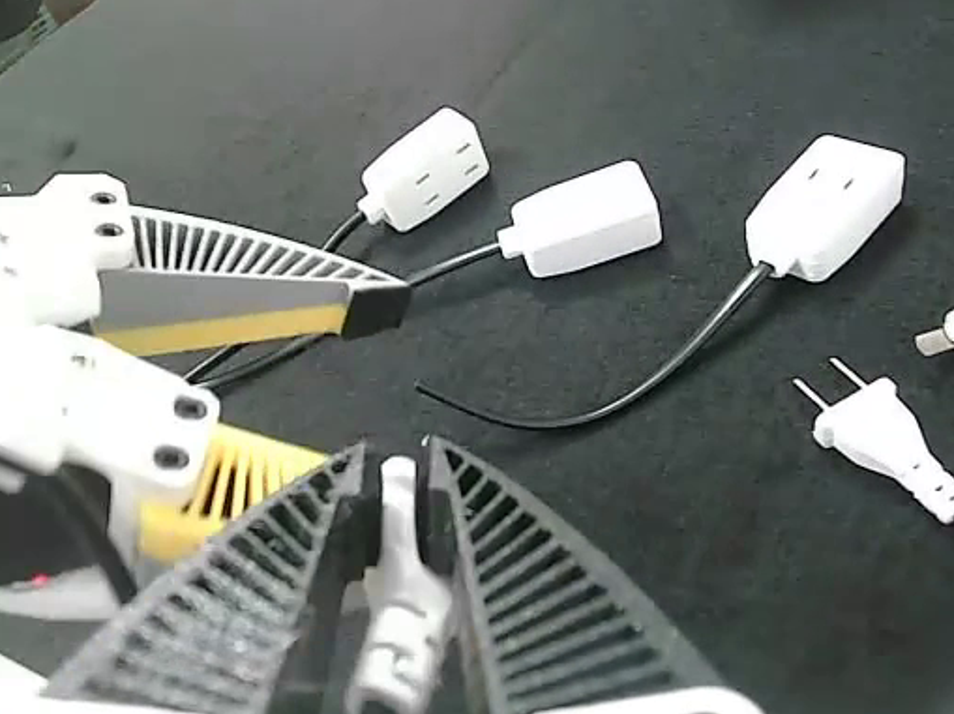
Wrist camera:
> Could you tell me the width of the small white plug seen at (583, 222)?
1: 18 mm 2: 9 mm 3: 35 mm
3
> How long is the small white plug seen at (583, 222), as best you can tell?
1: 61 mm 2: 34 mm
1
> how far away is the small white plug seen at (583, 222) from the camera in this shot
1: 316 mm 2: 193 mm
1
